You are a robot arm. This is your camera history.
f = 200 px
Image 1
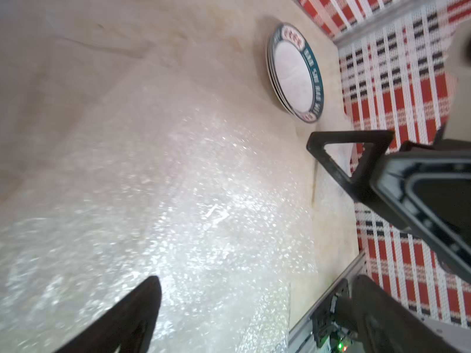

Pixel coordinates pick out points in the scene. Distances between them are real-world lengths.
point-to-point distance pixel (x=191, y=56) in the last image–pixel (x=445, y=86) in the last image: 0.72m.
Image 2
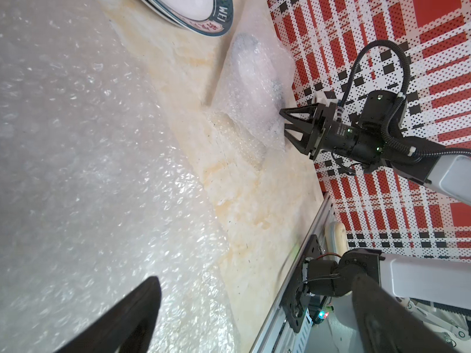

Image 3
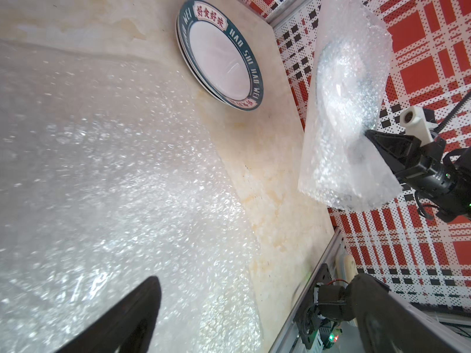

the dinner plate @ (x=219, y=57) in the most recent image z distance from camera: 0.41m.
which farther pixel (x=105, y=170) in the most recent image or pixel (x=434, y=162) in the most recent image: Pixel (x=434, y=162) in the most recent image.
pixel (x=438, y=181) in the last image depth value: 0.29m.
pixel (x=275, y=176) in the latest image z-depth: 0.47m.
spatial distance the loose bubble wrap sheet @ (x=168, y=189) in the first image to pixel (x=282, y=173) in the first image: 0.23m.
